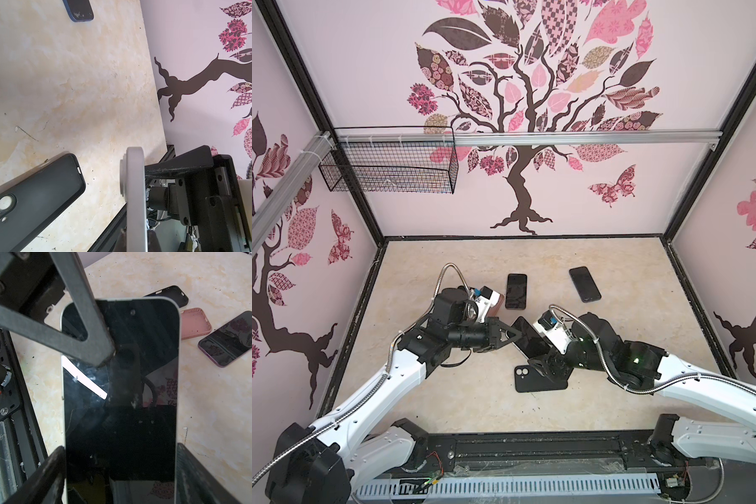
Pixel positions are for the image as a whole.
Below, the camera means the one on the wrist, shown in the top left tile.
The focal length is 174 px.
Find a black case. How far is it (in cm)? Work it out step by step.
Location: (29, 205)
Edge pixels: (19, 182), (48, 225)
Span in the image = √((48 − 19)² + (225 − 182)²) = 52 px
True span ≈ 7.4 cm
Depth = focal length × true span ÷ span in the image = 174 × 7.4 ÷ 52 = 24.8 cm
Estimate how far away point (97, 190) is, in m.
0.36
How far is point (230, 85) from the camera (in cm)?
61.8
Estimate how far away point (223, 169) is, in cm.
17.3
